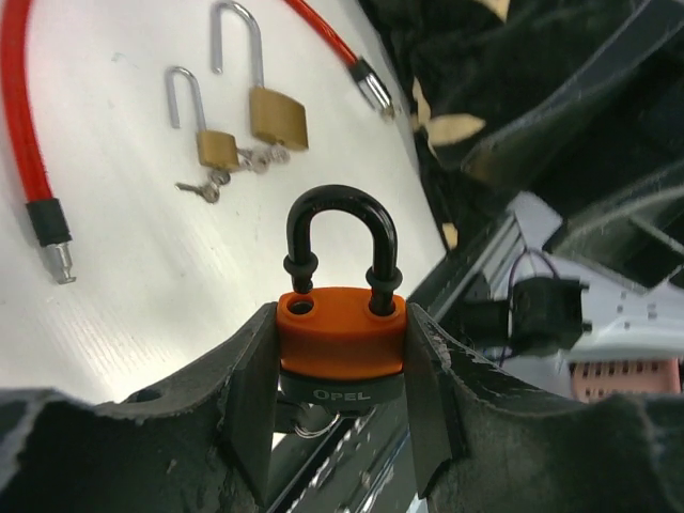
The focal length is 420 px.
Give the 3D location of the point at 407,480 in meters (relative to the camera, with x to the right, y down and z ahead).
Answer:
(0.059, 0.226, 0.417)

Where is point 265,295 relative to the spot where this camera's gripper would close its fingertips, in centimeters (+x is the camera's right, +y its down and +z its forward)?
(-6.6, 1.3, 19.4)

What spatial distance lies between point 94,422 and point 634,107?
0.236m

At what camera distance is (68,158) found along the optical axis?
0.255 meters

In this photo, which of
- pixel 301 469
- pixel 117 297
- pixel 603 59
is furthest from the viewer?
pixel 301 469

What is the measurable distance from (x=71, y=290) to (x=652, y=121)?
317mm

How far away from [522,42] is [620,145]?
1.026 ft

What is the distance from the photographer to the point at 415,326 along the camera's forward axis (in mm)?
118

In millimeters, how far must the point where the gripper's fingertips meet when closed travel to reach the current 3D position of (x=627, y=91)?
164

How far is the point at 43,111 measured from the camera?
9.80 inches

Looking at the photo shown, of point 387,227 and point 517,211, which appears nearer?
point 387,227

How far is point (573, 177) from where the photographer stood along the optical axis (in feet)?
0.689

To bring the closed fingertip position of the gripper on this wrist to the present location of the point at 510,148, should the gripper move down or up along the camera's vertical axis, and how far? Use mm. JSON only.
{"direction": "up", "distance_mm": 64}

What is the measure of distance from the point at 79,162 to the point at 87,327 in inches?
4.03

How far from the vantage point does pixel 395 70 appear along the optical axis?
556 millimetres

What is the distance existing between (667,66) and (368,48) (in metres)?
0.400

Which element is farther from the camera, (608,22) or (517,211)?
(517,211)

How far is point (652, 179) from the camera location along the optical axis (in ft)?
0.480

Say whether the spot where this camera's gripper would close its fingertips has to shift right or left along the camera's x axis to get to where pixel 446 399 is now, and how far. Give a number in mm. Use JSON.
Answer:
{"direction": "right", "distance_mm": 21}

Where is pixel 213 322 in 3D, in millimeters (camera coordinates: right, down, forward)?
(-99, 49, 305)

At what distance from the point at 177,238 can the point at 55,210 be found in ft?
0.260

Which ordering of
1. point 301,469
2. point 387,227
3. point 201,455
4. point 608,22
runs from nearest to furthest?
point 201,455, point 387,227, point 301,469, point 608,22

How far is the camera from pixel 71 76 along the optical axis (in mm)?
264

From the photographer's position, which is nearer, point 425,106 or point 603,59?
point 603,59

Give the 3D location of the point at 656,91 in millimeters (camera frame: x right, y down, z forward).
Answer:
(140, -75, 187)

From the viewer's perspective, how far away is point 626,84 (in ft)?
0.587

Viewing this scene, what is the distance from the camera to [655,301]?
42.5 cm
